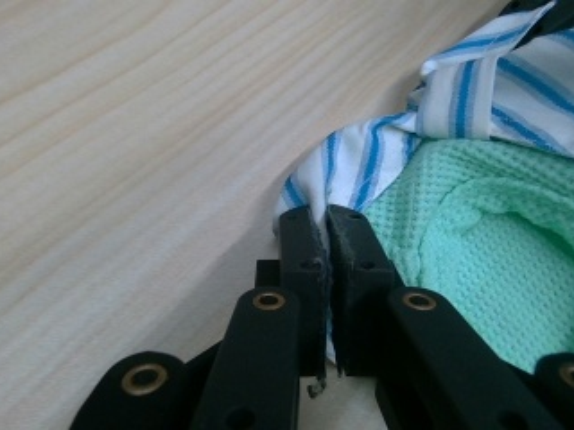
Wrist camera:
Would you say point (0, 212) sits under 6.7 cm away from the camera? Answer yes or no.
no
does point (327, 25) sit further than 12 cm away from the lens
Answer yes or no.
yes
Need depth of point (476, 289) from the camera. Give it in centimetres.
That's 9.8 cm.
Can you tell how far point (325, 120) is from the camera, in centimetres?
Around 13.8 cm.
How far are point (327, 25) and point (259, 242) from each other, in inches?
I get 3.9 in.
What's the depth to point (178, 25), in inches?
5.9 in, roughly.
